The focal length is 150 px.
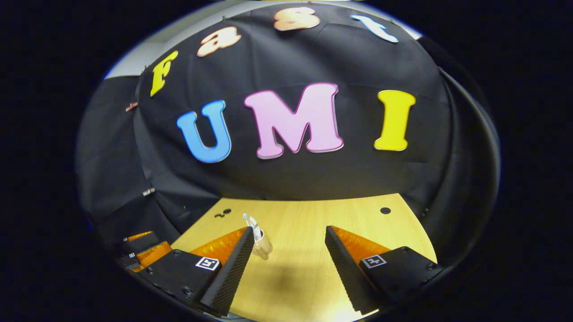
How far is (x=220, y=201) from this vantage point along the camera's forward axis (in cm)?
90.9

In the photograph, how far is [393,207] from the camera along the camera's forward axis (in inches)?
21.18

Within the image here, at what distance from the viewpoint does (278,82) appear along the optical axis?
1.472 feet

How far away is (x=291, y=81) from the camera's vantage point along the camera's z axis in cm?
43.9

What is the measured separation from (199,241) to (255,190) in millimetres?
448

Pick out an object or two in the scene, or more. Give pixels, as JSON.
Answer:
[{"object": "cup", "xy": [261, 245]}]

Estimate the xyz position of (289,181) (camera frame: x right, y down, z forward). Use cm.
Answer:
(1.4, 8.8, 67.4)

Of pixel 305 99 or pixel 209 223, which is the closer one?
pixel 305 99

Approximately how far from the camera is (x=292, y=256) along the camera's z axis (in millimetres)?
425

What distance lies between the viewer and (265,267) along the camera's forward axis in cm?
38.2

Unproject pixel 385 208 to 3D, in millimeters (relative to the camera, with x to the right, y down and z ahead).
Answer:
(480, 238, 555)

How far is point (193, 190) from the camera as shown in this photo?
2.702ft

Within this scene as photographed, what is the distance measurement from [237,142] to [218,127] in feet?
0.398

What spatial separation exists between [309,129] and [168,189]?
99.9 cm

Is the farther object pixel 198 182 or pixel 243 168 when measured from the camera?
pixel 198 182

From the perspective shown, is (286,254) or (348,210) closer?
(286,254)

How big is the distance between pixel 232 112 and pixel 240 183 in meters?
0.414

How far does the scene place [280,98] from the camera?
0.478 metres
